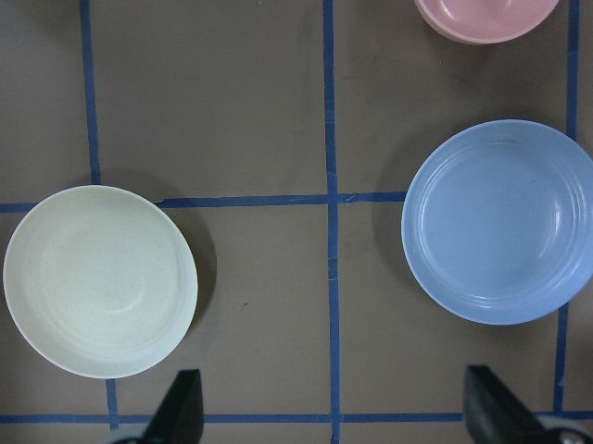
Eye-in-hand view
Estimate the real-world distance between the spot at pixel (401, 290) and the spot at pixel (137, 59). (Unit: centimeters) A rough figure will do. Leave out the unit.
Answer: 36
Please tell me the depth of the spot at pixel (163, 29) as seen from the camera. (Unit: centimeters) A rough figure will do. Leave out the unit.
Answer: 43
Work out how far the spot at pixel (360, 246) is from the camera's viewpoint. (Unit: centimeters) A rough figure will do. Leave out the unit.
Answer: 45
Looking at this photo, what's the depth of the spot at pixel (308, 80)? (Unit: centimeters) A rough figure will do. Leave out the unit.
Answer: 43
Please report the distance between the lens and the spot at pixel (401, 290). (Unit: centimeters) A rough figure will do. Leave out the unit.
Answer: 45
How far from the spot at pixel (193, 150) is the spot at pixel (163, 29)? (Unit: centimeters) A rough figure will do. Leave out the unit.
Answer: 12
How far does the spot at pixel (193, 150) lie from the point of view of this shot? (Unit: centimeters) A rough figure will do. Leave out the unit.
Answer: 45
